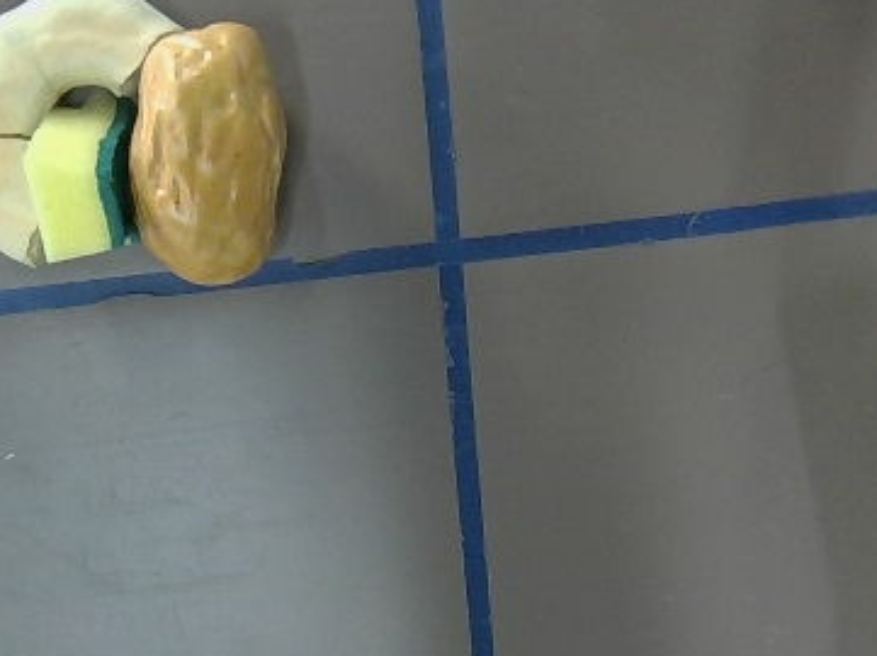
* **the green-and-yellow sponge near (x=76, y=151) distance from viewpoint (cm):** 39.4
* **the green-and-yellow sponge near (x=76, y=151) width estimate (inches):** 1.3
